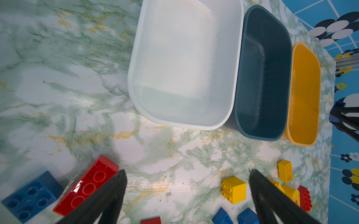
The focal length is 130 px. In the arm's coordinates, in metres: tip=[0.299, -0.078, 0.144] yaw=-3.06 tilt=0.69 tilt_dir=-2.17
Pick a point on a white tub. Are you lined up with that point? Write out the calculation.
White tub: at (135, 58)
Spot straight below the gripper: (149, 140)
Offset right in the image: about -0.029 m
Offset up in the image: about 0.103 m
Image right, in the arm's axes = (cos(yaw), sin(yaw)) = (cos(-3.06), sin(-3.06)) = (-0.997, -0.082)
Image up, in the arm's axes = (-sin(yaw), cos(yaw)) = (0.082, -0.997)
Move = offset right * image right + offset up * image up = -0.029 * (-0.997, -0.082) + 0.103 * (0.082, -0.997) = (0.037, -0.100) m
New position = tip + move = (0.299, -0.078) + (0.037, -0.100) = (0.336, -0.178) m
Length of the move = sqrt(0.037^2 + (-0.100)^2) = 0.107 m
Lined up (within 0.02 m)? 0.107 >= 0.02, so no
